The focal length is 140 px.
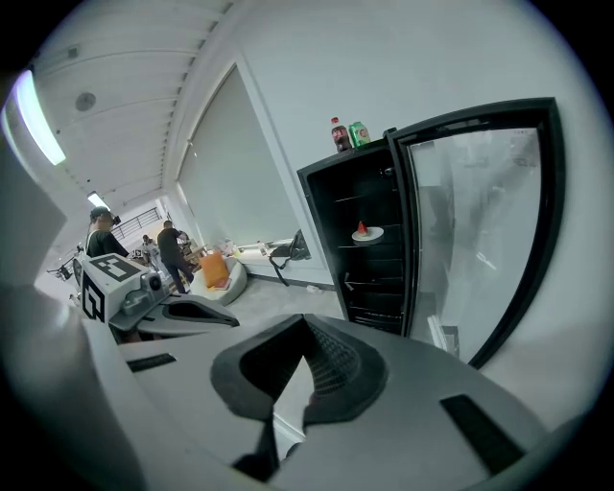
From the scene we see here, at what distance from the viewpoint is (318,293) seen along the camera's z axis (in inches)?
53.87

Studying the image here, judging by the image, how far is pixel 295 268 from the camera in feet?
4.687

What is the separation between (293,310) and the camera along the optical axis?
1.325 meters

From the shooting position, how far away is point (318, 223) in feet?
1.932

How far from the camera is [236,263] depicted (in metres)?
2.057

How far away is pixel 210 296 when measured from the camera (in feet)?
5.444

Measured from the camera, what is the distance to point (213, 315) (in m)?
0.139
